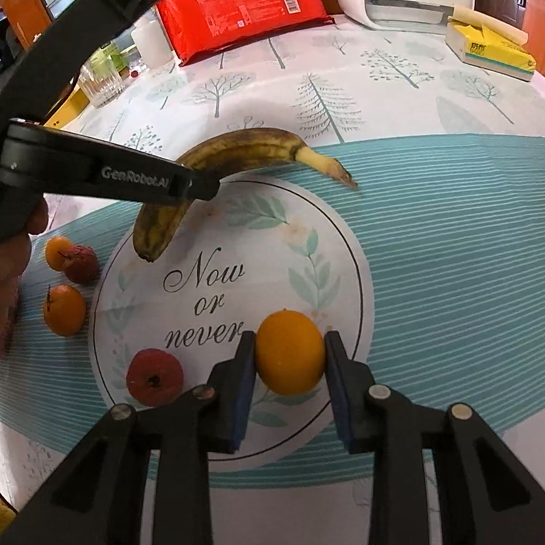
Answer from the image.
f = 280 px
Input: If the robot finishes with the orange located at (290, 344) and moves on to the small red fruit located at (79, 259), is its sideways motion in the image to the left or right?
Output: left
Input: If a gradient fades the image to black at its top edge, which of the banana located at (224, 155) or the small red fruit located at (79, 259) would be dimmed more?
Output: the banana
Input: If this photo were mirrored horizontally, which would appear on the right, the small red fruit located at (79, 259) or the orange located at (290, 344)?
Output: the small red fruit
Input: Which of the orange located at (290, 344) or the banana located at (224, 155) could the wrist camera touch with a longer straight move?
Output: the banana
